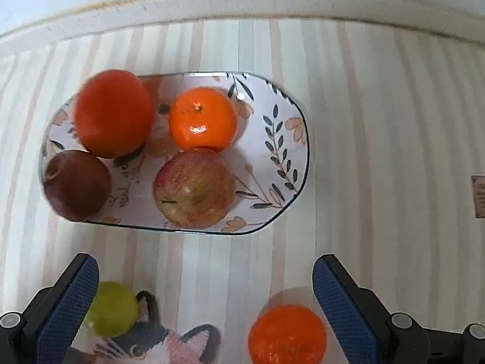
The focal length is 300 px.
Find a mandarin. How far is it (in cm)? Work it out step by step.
Pixel: (203, 119)
Opposite edges: (168, 118), (239, 119)
Apparent span = sqrt((239 - 168)**2 + (119 - 118)**2) = 71 px
True span ~ 6.2 cm
Depth = focal length * true span / apparent span = 300 * 6.2 / 71 = 26.2 cm
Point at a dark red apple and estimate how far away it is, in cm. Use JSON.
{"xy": [77, 185], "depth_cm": 24.3}
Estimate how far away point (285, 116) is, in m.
0.275
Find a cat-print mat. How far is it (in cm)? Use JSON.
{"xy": [153, 357], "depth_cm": 25.0}
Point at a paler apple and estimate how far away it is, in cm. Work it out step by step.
Pixel: (195, 187)
Opposite edges: (163, 214), (226, 165)
Apparent span = sqrt((226 - 163)**2 + (214 - 165)**2) = 80 px
True span ~ 6.2 cm
Depth = focal length * true span / apparent span = 300 * 6.2 / 80 = 23.2 cm
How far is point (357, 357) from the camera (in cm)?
6.8
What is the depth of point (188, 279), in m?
0.268
